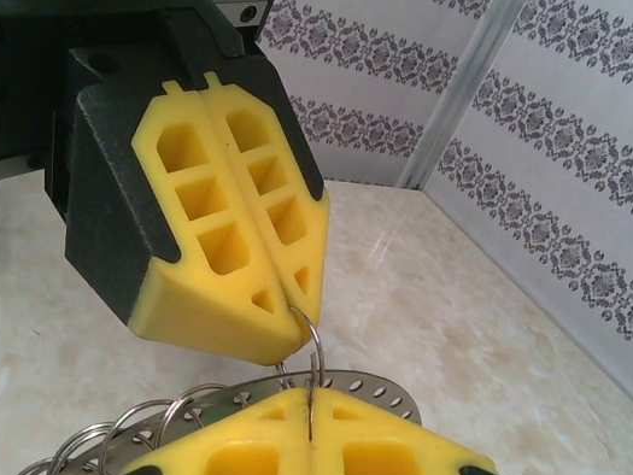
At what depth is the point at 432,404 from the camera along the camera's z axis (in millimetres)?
451

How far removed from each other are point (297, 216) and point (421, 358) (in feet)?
1.38

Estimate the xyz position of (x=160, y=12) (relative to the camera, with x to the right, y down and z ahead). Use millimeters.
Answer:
(-36, -52, 107)

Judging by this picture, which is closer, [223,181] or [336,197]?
[223,181]

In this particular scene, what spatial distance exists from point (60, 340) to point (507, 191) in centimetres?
68.8

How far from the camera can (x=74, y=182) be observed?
103 millimetres

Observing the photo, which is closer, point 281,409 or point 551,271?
point 281,409

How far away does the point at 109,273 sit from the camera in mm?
109

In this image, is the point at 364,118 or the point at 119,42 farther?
the point at 364,118

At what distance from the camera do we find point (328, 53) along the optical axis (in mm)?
729

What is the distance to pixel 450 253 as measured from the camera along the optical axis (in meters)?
0.72

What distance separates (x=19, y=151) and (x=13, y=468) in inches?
9.89

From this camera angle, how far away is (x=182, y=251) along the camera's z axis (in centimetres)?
9.4

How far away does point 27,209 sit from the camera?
467mm

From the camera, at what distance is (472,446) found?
425 millimetres

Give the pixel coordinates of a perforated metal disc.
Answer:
(349, 387)

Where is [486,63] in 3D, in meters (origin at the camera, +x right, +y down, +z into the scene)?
(0.296, -0.304, 0.824)

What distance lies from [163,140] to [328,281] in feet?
1.51
